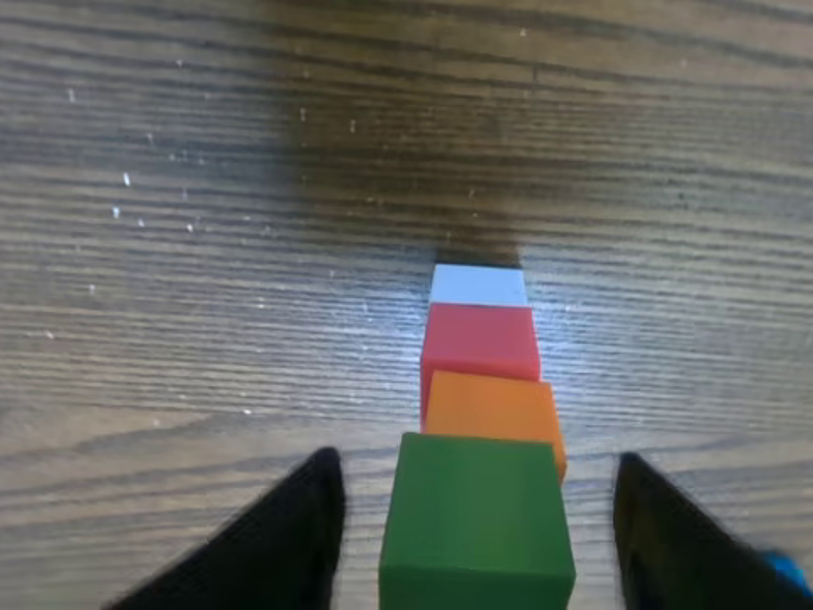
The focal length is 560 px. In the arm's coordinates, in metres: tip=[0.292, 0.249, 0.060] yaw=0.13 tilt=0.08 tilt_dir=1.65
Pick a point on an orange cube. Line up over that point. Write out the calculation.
Orange cube: at (486, 407)
Spot straight below the gripper: (479, 310)
Error right in the image ≈ 0.001 m
Error up in the image ≈ 0.009 m, after correcting for the viewing angle (in raw pixels, the point is below the landing spot)
Image right, in the arm's axes = (cos(yaw), sin(yaw)) = (cos(0.13), sin(0.13)) = (0.992, 0.130)
Image up, in the arm's axes = (-sin(yaw), cos(yaw)) = (-0.130, 0.992)
Move = error right * image right + error up * image up = 0.001 * (0.992, 0.130) + 0.009 * (-0.130, 0.992) = (0.000, 0.009) m
New position = tip + move = (0.292, 0.249) + (0.000, 0.009) = (0.292, 0.258) m
Length of the move = sqrt(0.000^2 + 0.009^2) = 0.009 m
Lined up before moving (within 0.02 m)? 0.009 < 0.02, so yes
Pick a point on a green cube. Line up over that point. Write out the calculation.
Green cube: at (475, 556)
Spot straight below the gripper: (479, 310)
Error right in the image ≈ -0.001 m
Error up in the image ≈ 0.008 m, after correcting for the viewing angle (in raw pixels, the point is below the landing spot)
Image right, in the arm's axes = (cos(yaw), sin(yaw)) = (cos(0.13), sin(0.13)) = (0.992, 0.130)
Image up, in the arm's axes = (-sin(yaw), cos(yaw)) = (-0.130, 0.992)
Move = error right * image right + error up * image up = -0.001 * (0.992, 0.130) + 0.008 * (-0.130, 0.992) = (-0.002, 0.008) m
New position = tip + move = (0.292, 0.249) + (-0.002, 0.008) = (0.290, 0.257) m
Length of the move = sqrt((-0.002)^2 + 0.008^2) = 0.008 m
Lined up before moving (within 0.02 m)? 0.008 < 0.02, so yes
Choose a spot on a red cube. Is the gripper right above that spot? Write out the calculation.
Red cube: at (480, 338)
Spot straight below the gripper: (479, 310)
Error right in the image ≈ -0.001 m
Error up in the image ≈ 0.011 m, after correcting for the viewing angle (in raw pixels, the point is below the landing spot)
Image right, in the arm's axes = (cos(yaw), sin(yaw)) = (cos(0.13), sin(0.13)) = (0.992, 0.130)
Image up, in the arm's axes = (-sin(yaw), cos(yaw)) = (-0.130, 0.992)
Move = error right * image right + error up * image up = -0.001 * (0.992, 0.130) + 0.011 * (-0.130, 0.992) = (-0.002, 0.011) m
New position = tip + move = (0.292, 0.249) + (-0.002, 0.011) = (0.290, 0.260) m
Length of the move = sqrt((-0.002)^2 + 0.011^2) = 0.011 m
Lined up (within 0.02 m)? 0.011 < 0.02, so yes
